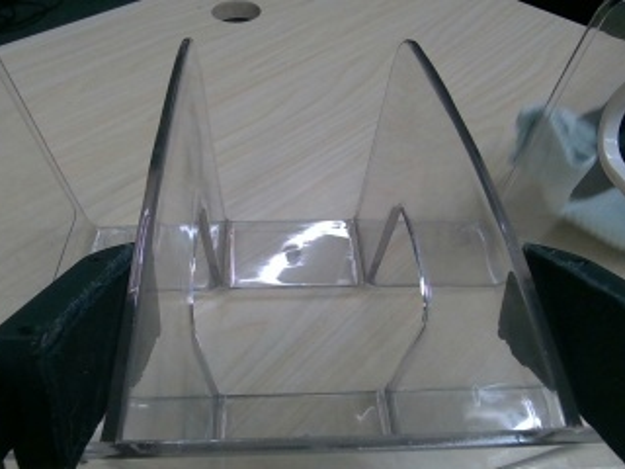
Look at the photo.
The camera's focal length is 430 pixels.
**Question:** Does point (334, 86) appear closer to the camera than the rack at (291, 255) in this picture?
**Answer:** No.

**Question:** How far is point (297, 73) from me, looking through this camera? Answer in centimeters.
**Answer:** 36.0 centimeters.

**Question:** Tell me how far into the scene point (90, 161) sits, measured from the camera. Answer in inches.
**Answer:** 11.1 inches.

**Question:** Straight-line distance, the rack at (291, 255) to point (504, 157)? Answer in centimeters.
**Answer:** 17.4 centimeters.

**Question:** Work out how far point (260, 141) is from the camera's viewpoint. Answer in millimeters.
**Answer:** 304 millimeters.

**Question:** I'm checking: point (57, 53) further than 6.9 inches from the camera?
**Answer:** Yes.

